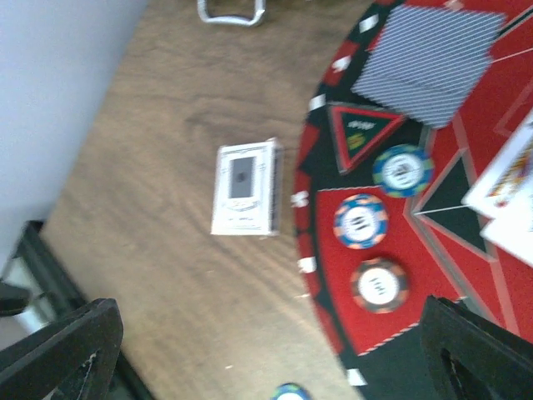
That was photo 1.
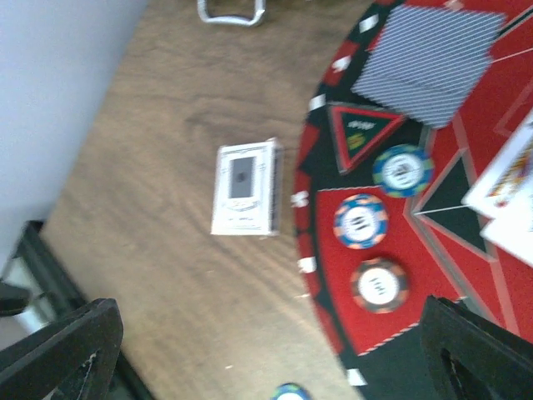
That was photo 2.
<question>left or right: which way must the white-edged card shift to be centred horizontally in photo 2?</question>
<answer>Left</answer>
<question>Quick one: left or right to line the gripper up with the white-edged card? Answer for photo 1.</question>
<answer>Right</answer>
